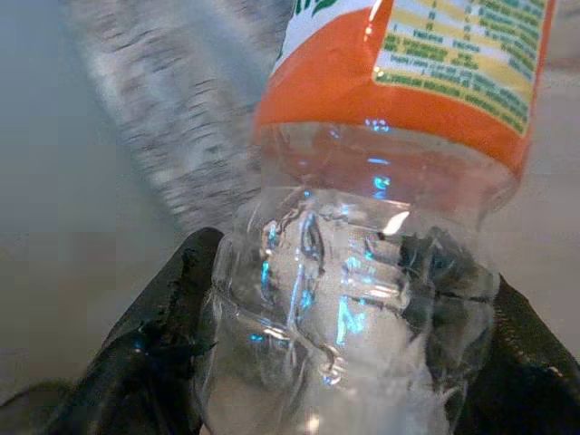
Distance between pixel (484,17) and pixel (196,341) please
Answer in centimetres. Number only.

7.4

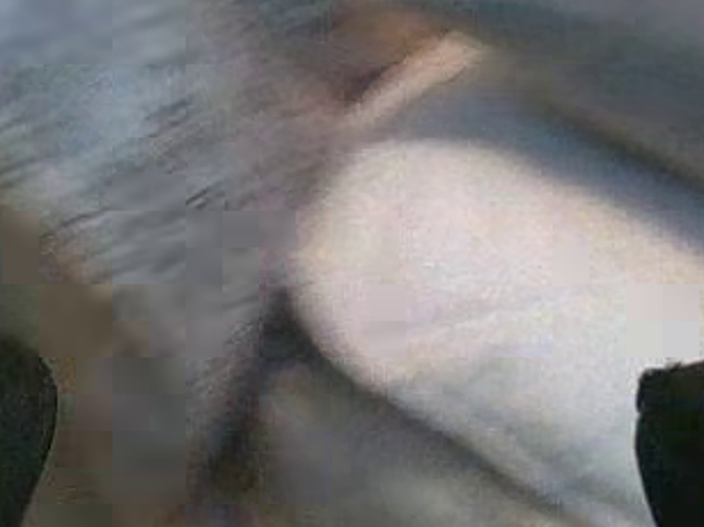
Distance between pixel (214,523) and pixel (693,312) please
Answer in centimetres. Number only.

27.7

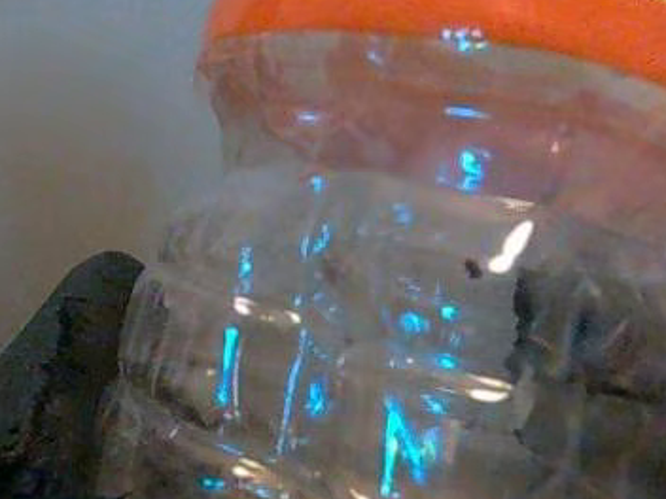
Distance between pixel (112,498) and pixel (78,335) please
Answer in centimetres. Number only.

1.6

